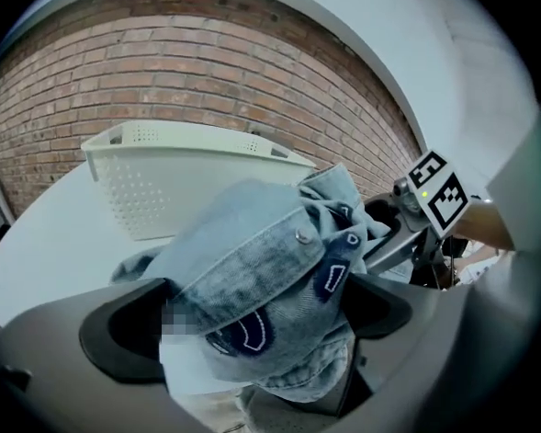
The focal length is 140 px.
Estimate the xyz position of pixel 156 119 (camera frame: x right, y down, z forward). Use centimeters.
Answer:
(-39.2, -34.3, 32.9)

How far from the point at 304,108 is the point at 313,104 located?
4.9cm

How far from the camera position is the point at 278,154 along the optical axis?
33.7 centimetres

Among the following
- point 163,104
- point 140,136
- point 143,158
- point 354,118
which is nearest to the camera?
point 143,158

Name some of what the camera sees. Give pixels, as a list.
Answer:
- denim (262, 258)

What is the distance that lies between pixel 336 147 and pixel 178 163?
2.514ft

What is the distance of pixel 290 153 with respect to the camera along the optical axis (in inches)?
12.18

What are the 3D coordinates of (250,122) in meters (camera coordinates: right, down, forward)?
(-0.073, -0.360, 0.464)

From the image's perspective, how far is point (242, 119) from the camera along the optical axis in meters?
0.448

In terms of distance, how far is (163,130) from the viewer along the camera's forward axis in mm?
238

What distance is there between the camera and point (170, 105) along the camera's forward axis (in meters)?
0.322

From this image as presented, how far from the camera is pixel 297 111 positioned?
48.8 centimetres

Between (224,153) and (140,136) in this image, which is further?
(140,136)

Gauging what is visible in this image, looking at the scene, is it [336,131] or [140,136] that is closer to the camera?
[140,136]

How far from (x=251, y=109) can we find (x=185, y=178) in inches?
18.16

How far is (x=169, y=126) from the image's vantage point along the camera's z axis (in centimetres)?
24.1

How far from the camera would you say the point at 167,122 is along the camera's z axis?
0.233 m

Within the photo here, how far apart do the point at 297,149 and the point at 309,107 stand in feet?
0.636
